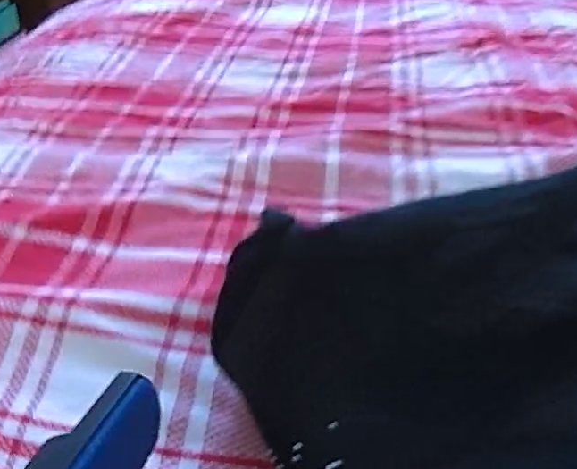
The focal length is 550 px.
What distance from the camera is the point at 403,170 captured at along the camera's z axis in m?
0.313

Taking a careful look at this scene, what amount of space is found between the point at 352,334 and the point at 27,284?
0.163 m

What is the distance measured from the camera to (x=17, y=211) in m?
0.293

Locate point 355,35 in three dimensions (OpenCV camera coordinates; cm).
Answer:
(6.1, -19.5, 50.9)

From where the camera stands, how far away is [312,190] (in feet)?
0.992

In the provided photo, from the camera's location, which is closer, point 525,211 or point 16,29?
point 525,211

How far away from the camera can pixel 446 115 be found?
363 millimetres

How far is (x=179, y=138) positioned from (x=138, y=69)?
0.473ft

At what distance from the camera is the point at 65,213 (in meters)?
0.287

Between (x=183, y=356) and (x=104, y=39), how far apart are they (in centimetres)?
40.8

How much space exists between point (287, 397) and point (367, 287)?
0.149 feet

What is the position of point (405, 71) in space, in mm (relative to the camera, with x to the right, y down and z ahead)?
(93, -134, 427)

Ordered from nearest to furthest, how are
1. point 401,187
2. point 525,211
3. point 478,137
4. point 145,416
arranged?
point 145,416 < point 525,211 < point 401,187 < point 478,137

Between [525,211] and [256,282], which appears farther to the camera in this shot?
[525,211]

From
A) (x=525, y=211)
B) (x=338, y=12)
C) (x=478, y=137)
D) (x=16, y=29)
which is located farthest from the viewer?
(x=16, y=29)

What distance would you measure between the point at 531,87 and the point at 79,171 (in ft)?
1.119

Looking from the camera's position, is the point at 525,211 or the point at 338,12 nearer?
the point at 525,211

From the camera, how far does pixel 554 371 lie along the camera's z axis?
16.1 cm

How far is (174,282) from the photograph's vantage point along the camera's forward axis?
24.6 cm

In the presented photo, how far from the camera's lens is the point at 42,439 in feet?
0.594

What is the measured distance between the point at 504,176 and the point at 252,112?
0.183m

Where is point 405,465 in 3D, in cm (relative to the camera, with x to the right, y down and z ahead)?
(3.1, 6.5, 14.1)

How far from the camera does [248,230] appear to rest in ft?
0.908
